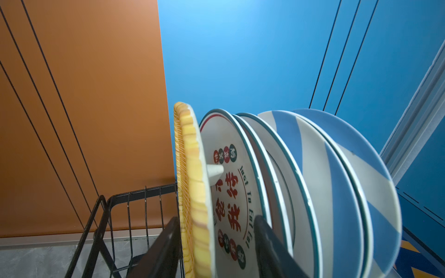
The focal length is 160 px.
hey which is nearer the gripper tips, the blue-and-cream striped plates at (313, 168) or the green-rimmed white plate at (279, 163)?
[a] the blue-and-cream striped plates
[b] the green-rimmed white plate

b

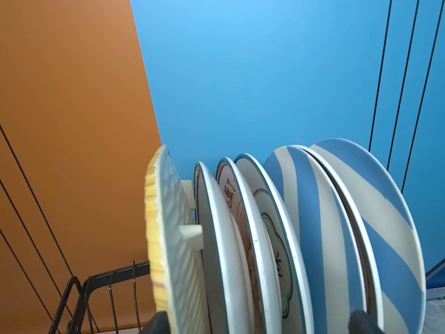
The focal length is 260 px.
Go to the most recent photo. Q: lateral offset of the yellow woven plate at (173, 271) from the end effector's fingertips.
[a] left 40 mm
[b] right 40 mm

a

